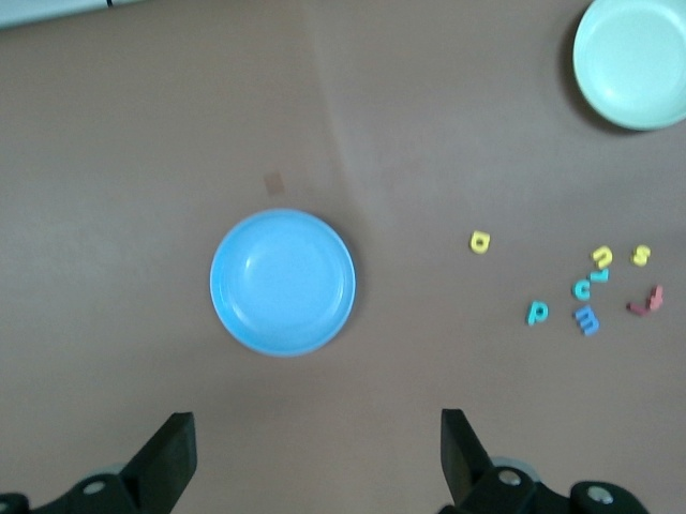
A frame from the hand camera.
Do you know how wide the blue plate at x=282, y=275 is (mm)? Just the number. 196
